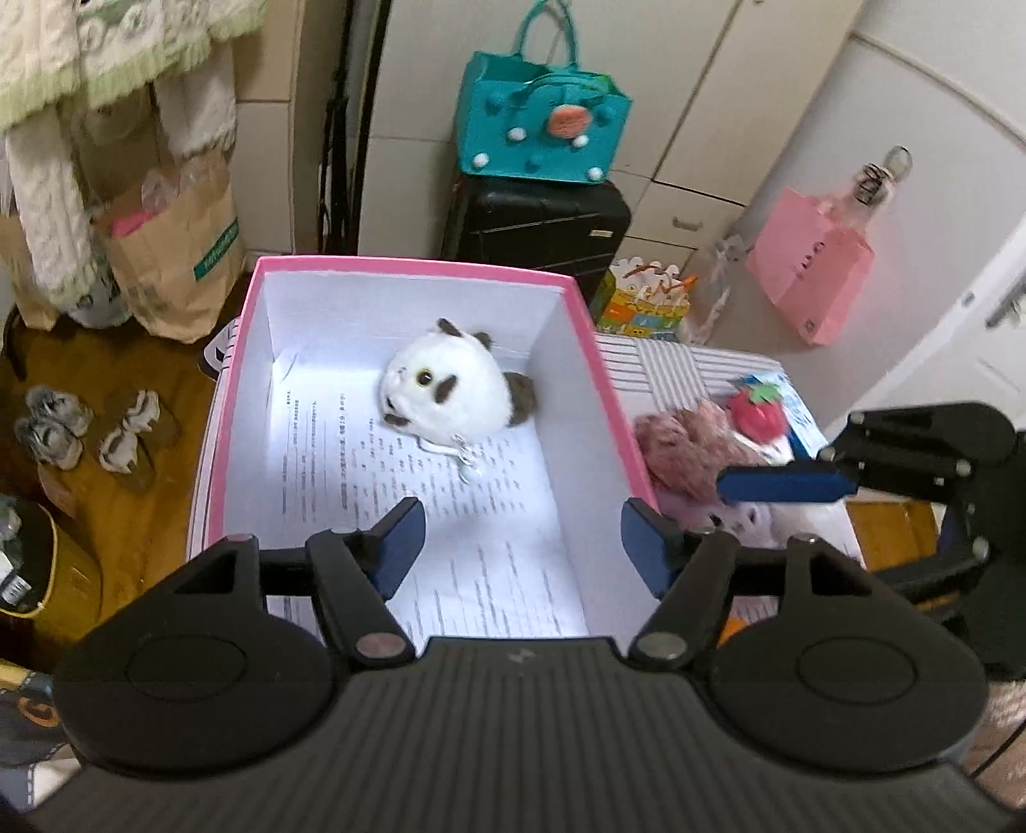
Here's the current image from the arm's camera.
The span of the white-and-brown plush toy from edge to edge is 0.076 metres.
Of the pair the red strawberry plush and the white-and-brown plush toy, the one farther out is the red strawberry plush.
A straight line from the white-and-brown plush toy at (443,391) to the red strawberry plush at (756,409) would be 0.264 metres long.
